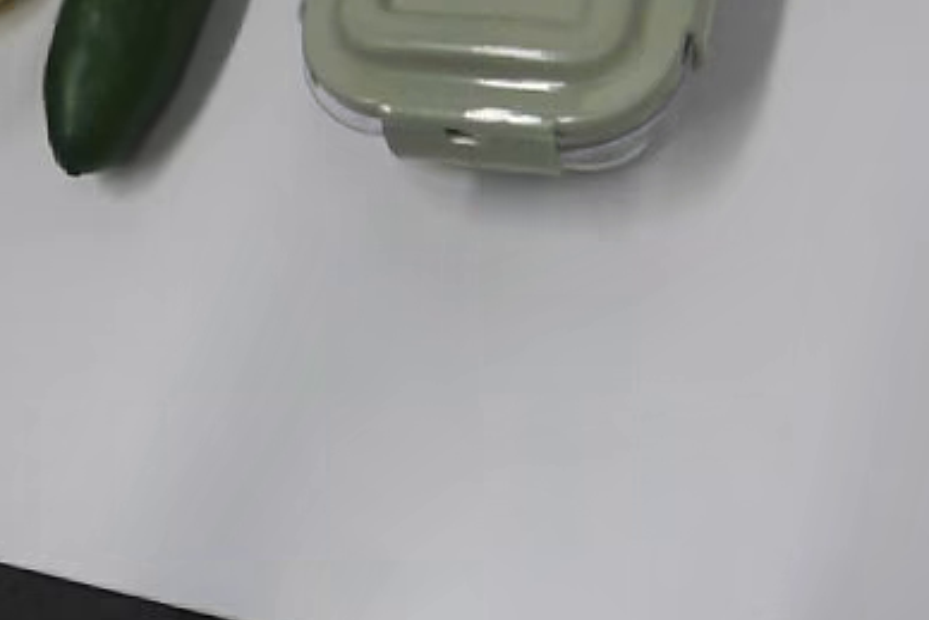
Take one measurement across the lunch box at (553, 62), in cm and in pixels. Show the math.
Real size: about 9.9 cm
Edges: (305, 62), (697, 62)
Size in pixels = 697 - 305 = 392 px
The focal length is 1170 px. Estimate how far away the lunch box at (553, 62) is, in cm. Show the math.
Depth = focal length * real size / size in pixels = 1170 * 9.9 / 392 = 29.5 cm
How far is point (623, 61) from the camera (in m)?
0.282
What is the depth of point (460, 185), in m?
0.347
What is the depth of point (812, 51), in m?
0.332
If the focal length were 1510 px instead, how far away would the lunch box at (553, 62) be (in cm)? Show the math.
Depth = focal length * real size / size in pixels = 1510 * 9.9 / 392 = 38.1 cm
